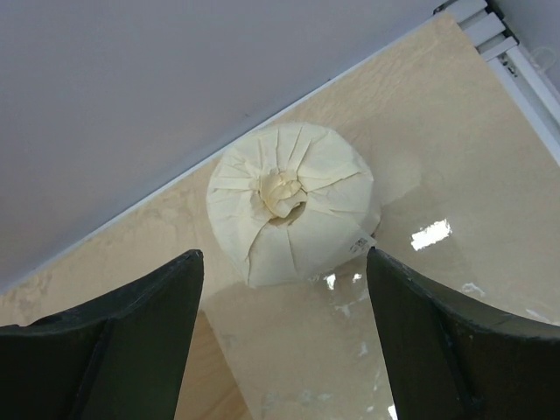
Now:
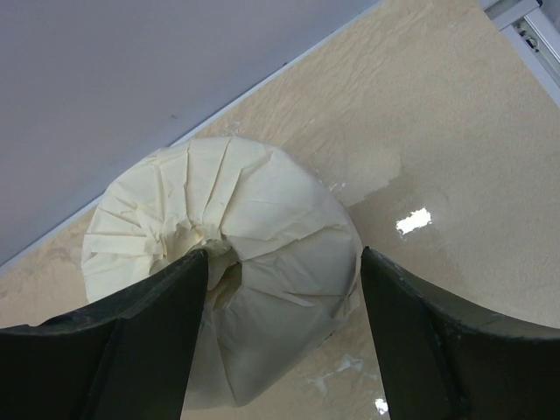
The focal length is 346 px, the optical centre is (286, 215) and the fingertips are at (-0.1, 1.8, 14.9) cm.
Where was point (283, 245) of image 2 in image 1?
[333, 182]
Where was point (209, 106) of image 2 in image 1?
[273, 108]
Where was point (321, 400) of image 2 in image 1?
[346, 321]
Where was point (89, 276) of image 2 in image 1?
[212, 204]
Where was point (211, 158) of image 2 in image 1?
[292, 134]
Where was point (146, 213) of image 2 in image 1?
[251, 164]
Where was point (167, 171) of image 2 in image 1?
[264, 140]
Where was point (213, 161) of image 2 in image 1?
[293, 135]
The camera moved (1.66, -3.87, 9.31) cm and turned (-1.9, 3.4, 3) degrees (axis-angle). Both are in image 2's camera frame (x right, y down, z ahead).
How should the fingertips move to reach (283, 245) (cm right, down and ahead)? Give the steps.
Match in image 1: (333, 182)
Lens distortion: small
With the camera's turn undone = (333, 182) rotated by (1.9, -3.4, -3) degrees = (310, 169)
Disparity in y = 169 - 245 = -76 px
Pixels from centre = 169 - 215 = -46 px
Depth = (focal length × move down - pixels from centre × move ahead) / disparity = (346 × (-3.87) - (-46) × 9.31) / (-76) = (-1339.02 - (-428.26)) / (-76) = -910.76 / (-76) = 12.0 cm
Right of the camera = (x - centre x) × depth / focal length = (283 - 286) × 12.0 / 346 = -0.1 cm
Down from the camera = (y - centre y) × depth / focal length = (245 - 215) × 12.0 / 346 = 1.0 cm
From the fingertips = (right, down, depth) - fingertips = (-0.1, 1.0, 12.0) - (-0.1, 1.8, 14.9) = (0.0, -0.8, -2.9) cm
Is that point where the fingertips would close? no
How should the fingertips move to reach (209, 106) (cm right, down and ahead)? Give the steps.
Match in image 1: (273, 108)
Lens distortion: small
With the camera's turn undone = (273, 108) rotated by (1.9, -3.4, -3) degrees = (246, 96)
Disparity in x = 246 - 209 = 37 px
Pixels from centre = 246 - 286 = -40 px
Depth = (focal length × move right - pixels from centre × move ahead) / disparity = (346 × 1.66 - (-40) × 9.31) / 37 = (574.36 - (-372.4)) / 37 = 946.76 / 37 = 25.6 cm
Right of the camera = (x - centre x) × depth / focal length = (209 - 286) × 25.6 / 346 = -5.7 cm
Down from the camera = (y - centre y) × depth / focal length = (106 - 215) × 25.6 / 346 = -8.1 cm
From the fingertips = (right, down, depth) - fingertips = (-5.7, -8.1, 25.6) - (-0.1, 1.8, 14.9) = (-5.6, -9.9, 10.7) cm
Is that point where the fingertips would close? no
